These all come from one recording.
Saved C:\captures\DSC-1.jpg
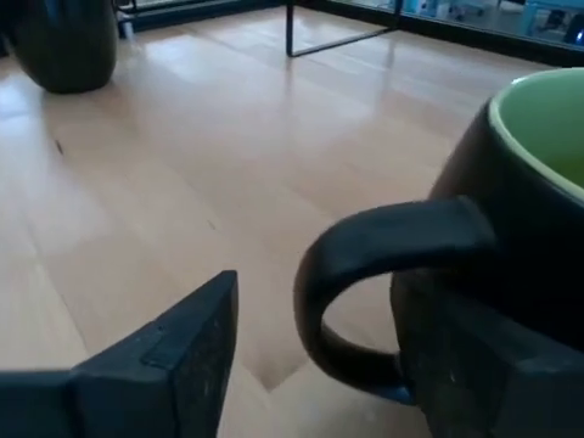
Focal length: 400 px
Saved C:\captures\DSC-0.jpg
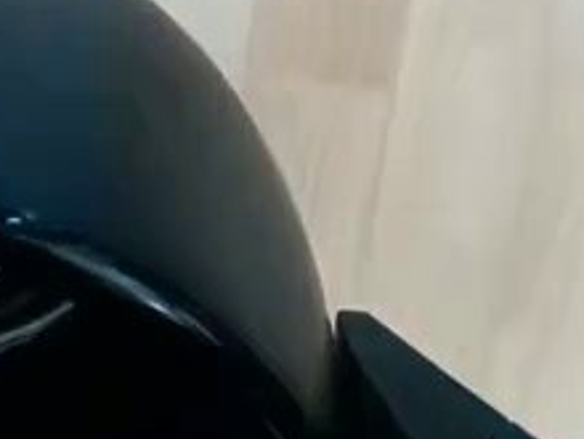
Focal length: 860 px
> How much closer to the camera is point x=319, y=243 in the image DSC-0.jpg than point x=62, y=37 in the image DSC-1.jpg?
0.063 meters
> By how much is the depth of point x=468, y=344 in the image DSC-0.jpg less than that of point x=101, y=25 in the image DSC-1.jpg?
0.065 meters
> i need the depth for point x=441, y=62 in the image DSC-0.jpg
0.274 meters
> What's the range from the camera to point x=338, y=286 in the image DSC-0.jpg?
0.275 meters
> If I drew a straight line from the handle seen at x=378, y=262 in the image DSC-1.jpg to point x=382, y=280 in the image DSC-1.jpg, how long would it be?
0.122 meters
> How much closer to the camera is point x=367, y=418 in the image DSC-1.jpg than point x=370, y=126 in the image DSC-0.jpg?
0.129 meters
